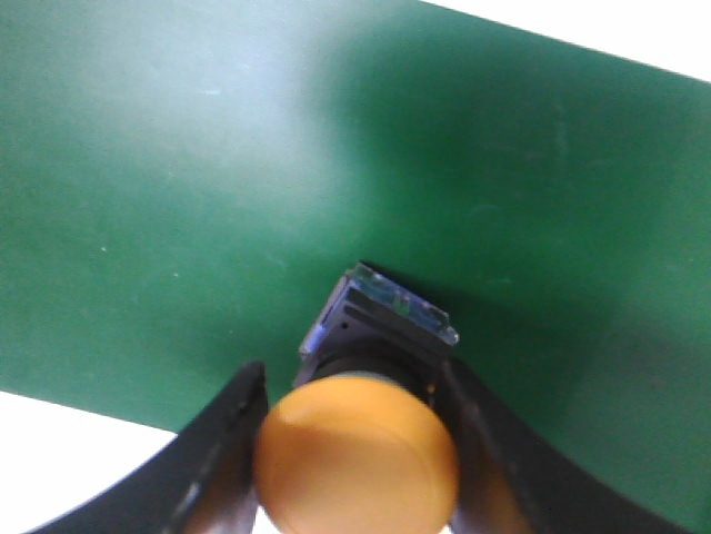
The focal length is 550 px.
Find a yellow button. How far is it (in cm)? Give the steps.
Position in the image: (357, 458)
Endpoints: (256, 455), (456, 455)
Size in pixels = 456 - 256 = 200 px
Actual size ≈ 3.4 cm
Depth = focal length × actual size / size in pixels = 550 × 3.4 / 200 = 9.3 cm
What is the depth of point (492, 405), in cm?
9.4
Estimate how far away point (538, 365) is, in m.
0.17
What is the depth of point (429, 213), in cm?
16.1
